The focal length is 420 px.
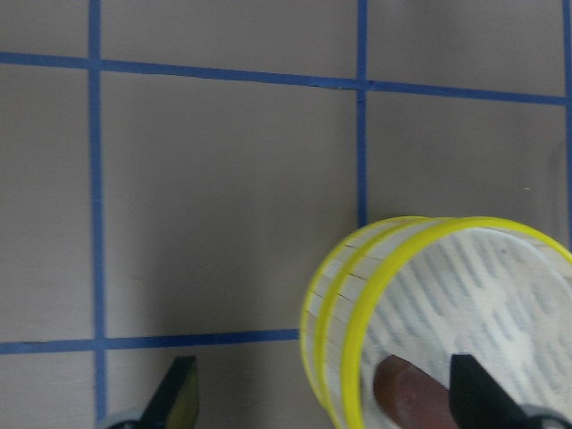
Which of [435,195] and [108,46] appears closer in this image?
[108,46]

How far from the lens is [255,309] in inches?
15.47

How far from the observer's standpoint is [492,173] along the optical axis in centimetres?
43.3

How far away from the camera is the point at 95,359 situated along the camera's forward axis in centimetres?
36.8

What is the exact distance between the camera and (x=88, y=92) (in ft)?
1.18

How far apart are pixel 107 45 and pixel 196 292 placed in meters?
0.23

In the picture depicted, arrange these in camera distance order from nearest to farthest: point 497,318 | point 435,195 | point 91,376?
point 497,318
point 91,376
point 435,195

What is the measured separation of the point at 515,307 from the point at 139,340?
1.063 feet

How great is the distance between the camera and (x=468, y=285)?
1.107 ft

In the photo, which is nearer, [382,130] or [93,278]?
[93,278]

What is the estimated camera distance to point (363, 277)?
0.967 feet

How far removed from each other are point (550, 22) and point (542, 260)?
271 millimetres

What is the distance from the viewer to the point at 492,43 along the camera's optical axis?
0.43 metres

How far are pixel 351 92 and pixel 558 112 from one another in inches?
9.13

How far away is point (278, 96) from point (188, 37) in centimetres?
9.5

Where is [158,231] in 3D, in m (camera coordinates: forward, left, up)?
(0.375, 0.121, -0.015)

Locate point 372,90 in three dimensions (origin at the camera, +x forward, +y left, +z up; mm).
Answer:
(407, -77, 120)

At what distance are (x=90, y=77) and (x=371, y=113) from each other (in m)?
0.26

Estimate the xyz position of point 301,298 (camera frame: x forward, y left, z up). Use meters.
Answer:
(0.401, -0.008, -0.082)

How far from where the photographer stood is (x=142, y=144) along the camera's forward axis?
0.37 meters

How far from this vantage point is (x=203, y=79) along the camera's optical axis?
37.8 cm

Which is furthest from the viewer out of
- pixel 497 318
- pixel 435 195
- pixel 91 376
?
pixel 435 195

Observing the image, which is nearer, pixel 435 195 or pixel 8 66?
pixel 8 66
